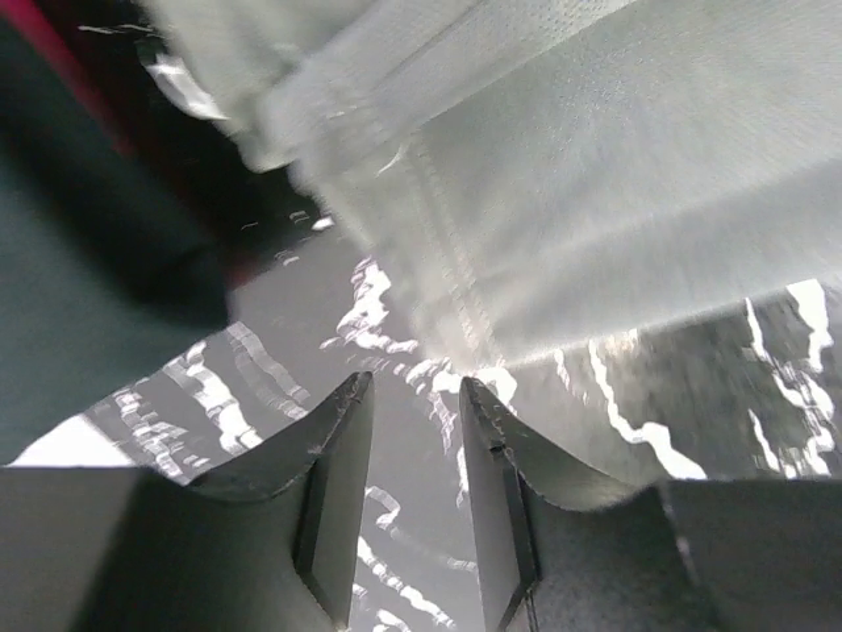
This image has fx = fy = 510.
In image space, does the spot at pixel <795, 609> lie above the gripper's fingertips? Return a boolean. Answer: false
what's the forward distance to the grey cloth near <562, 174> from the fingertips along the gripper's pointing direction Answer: 1.8 inches
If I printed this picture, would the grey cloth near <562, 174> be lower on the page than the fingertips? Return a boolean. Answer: false
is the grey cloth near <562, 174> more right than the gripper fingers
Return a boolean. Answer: true
